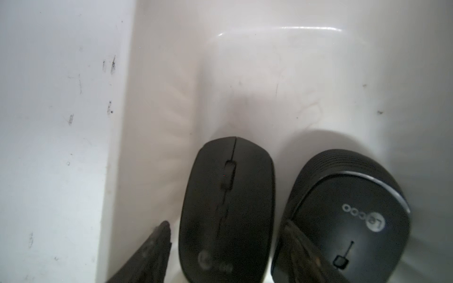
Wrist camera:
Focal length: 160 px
> So how far away from us is the black mouse @ x=346, y=207 in this picture, in cm?
The black mouse @ x=346, y=207 lies at roughly 8.5 centimeters from the camera.
> Give the up/down error between the gripper's forward axis and the black mouse @ x=346, y=207, measured in the wrist camera view. [cm]
The end-effector-frame vertical offset from the gripper line to the black mouse @ x=346, y=207 comes out to 1.8 centimeters up.
> L/R offset to the black mouse @ x=346, y=207 from the tips, in cm?
The horizontal offset in the image from the tool tip to the black mouse @ x=346, y=207 is 6.5 centimeters to the right.
